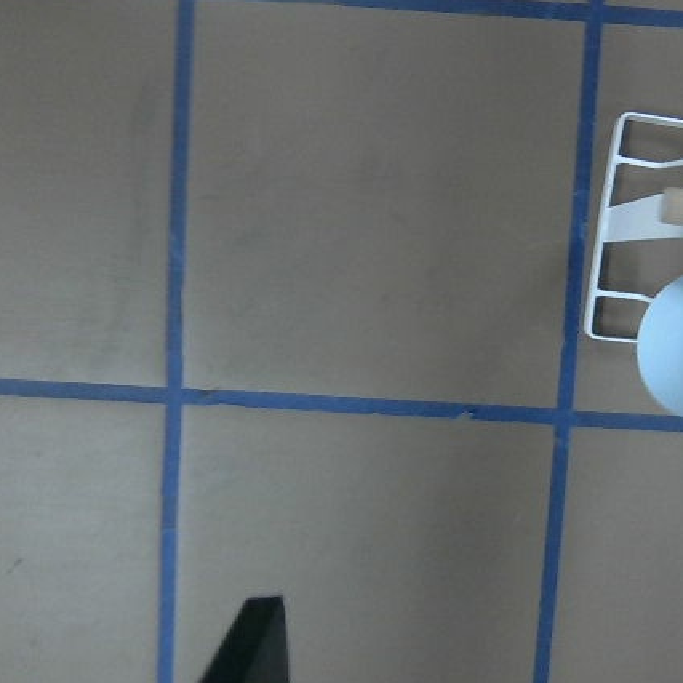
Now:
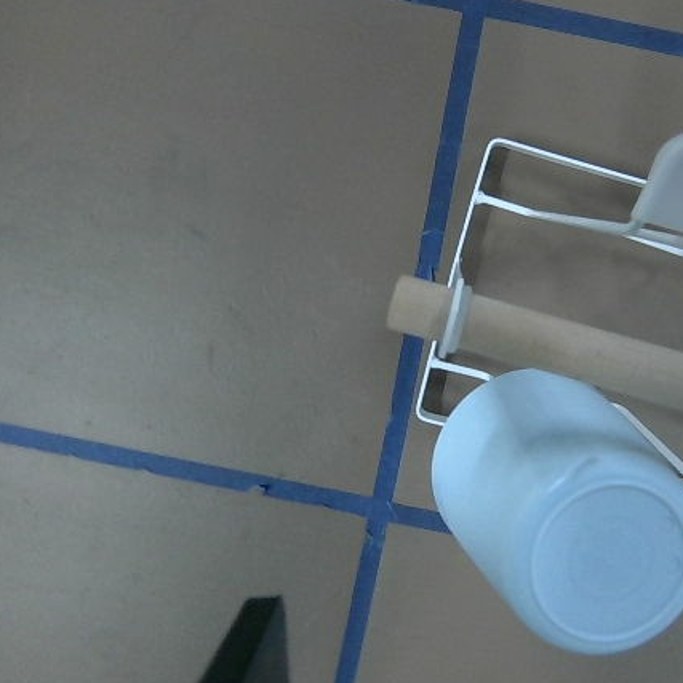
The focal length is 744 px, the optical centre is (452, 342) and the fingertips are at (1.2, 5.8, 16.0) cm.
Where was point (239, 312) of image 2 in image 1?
[436, 277]
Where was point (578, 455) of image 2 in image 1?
out of view
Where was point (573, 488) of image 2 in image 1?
out of view
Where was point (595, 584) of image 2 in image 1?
out of view
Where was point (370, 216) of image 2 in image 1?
[531, 187]
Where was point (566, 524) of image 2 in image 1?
out of view
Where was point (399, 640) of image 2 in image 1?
[591, 521]
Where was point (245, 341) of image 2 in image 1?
[444, 299]
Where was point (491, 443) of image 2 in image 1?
out of view
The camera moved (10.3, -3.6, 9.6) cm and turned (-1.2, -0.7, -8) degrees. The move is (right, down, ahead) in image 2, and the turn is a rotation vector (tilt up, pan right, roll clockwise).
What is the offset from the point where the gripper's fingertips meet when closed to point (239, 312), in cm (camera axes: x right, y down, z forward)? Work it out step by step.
Same point in image 1: (436, 277)
Lens distortion: small
With the camera's turn undone = (436, 277) rotated by (1.2, 0.7, 8) degrees = (455, 260)
Shift in x = 455 - 239 = 216 px
Pixels from centre = 455 - 452 = 3 px
Depth = (focal length × move right - pixels from centre × move ahead) / shift = (744 × 10.3 - 3 × 9.6) / 216 = (7663.2 - 28.8) / 216 = 7634.4 / 216 = 35.3 cm
Right of the camera = (x - centre x) × depth / focal length = (239 - 452) × 35.3 / 744 = -10.1 cm
Down from the camera = (y - centre y) × depth / focal length = (312 - 342) × 35.3 / 744 = -1.4 cm
From the fingertips = (right, down, depth) - fingertips = (-10.1, -1.4, 35.3) - (1.2, 5.8, 16.0) = (-11.3, -7.2, 19.3) cm
Between the fingers? no
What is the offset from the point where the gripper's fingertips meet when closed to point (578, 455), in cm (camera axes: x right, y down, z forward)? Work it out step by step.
Same point in image 1: out of view, so can't triangulate
Depth by eye ≈ 20.3 cm
Right of the camera = (x - centre x) × depth / focal length = (578 - 452) × 20.3 / 744 = 3.4 cm
Down from the camera = (y - centre y) × depth / focal length = (455 - 342) × 20.3 / 744 = 3.1 cm
From the fingertips = (right, down, depth) - fingertips = (3.4, 3.1, 20.3) - (1.2, 5.8, 16.0) = (2.2, -2.7, 4.3) cm
Between the fingers? no
